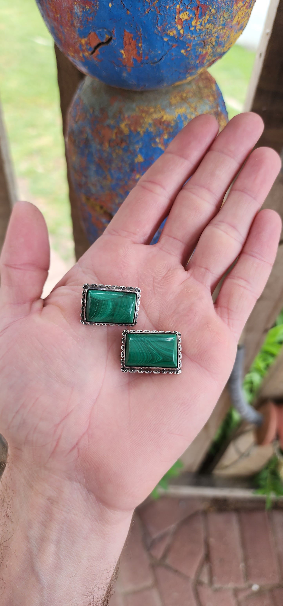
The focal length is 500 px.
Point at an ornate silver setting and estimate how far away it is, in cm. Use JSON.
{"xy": [149, 368], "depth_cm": 23.0}
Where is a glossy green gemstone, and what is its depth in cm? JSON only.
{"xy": [151, 350], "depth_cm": 23.0}
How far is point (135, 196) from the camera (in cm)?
24.1
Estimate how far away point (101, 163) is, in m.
0.231
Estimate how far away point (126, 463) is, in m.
0.221
